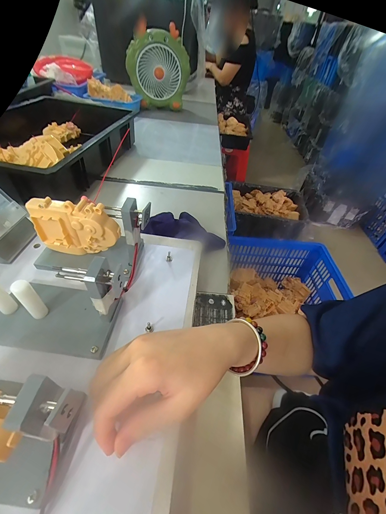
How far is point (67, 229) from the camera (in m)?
0.261
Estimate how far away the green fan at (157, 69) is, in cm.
102.6
